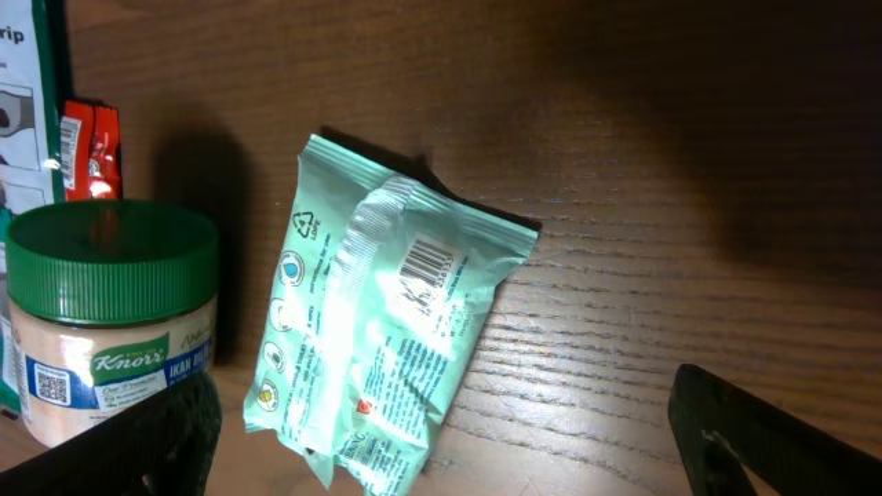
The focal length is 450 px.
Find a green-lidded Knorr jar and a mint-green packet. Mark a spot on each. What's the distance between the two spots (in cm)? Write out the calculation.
Green-lidded Knorr jar: at (112, 259), depth ≈ 14.6 cm
Mint-green packet: at (408, 256), depth ≈ 14.2 cm
Offset in the image plane ≈ 9.8 cm
Depth offset = 14.6 - 14.2 = 0.4 cm
Straight-line distance = sqrt(offset in the image plane^2 + depth offset^2) = sqrt(9.8^2 + 0.4^2) = 9.8 cm
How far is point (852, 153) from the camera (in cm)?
10.8
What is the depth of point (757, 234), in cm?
11.9
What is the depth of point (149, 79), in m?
0.189
